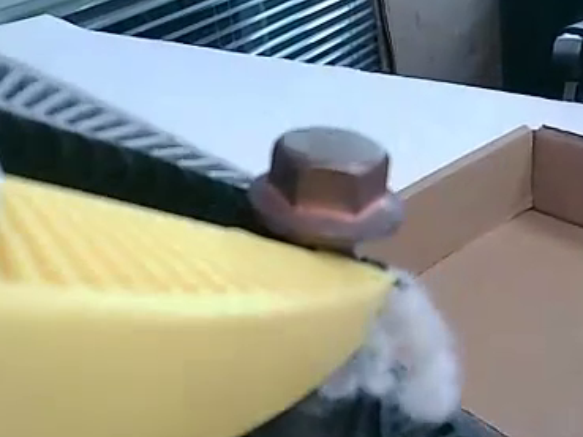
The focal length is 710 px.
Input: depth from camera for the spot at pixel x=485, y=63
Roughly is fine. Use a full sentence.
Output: The camera is separated from the spot at pixel x=485, y=63 by 56in.
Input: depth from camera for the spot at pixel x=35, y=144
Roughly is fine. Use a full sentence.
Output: The camera is separated from the spot at pixel x=35, y=144 by 3in.
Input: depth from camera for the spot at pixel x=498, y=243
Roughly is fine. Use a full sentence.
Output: The camera is separated from the spot at pixel x=498, y=243 by 12in.
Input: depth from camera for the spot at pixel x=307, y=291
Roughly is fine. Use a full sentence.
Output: The camera is separated from the spot at pixel x=307, y=291 by 3in.
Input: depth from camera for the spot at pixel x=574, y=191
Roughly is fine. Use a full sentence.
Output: The camera is separated from the spot at pixel x=574, y=191 by 12in.
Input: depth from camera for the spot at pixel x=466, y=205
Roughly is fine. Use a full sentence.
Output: The camera is separated from the spot at pixel x=466, y=205 by 12in.
